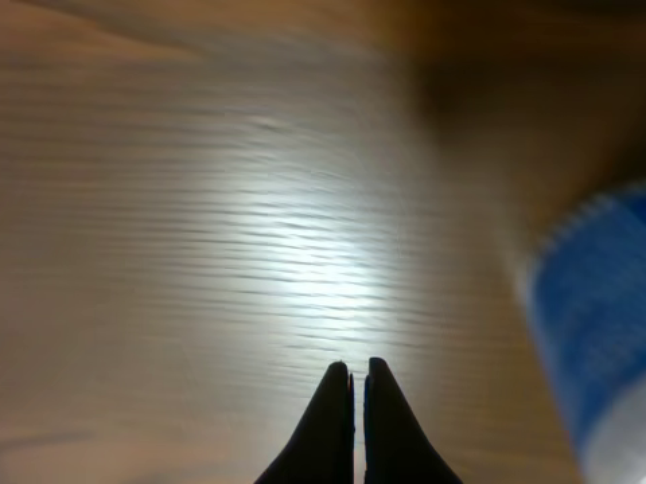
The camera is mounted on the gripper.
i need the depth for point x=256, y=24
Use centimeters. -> Around 12.5 centimeters
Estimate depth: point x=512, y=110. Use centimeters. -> Around 12.4 centimeters
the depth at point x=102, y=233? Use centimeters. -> Around 16.9 centimeters
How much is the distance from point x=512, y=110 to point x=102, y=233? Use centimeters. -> Around 14.9 centimeters
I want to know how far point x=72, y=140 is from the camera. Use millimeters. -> Around 152 millimeters
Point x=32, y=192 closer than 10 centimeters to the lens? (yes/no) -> No
